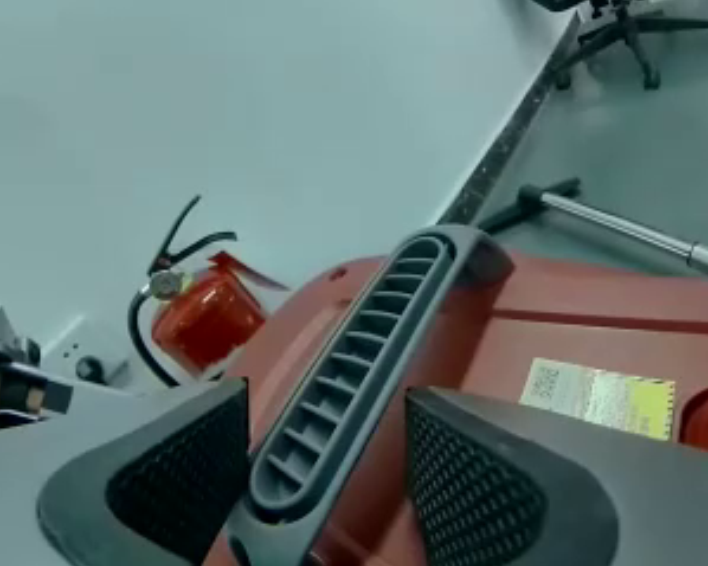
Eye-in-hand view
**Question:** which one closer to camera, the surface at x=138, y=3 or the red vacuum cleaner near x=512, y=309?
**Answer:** The nearer one is the red vacuum cleaner near x=512, y=309.

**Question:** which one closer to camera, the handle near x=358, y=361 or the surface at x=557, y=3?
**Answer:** The nearer one is the handle near x=358, y=361.

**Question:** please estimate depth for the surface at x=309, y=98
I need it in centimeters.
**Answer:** Estimated at 56.6 centimeters.

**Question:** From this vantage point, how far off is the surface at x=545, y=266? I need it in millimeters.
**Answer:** I'd estimate 137 millimeters.

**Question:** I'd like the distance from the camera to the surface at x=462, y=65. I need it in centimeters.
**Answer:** 83.6 centimeters or so.

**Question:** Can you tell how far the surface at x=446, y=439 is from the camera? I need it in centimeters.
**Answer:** Depth: 9.3 centimeters.

